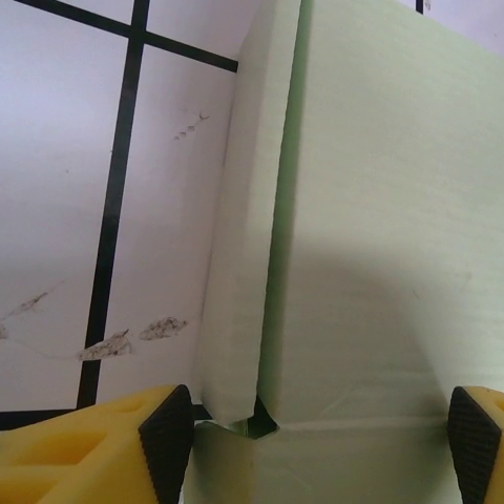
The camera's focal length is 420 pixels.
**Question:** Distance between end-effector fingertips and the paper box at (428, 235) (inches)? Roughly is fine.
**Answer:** 2 inches

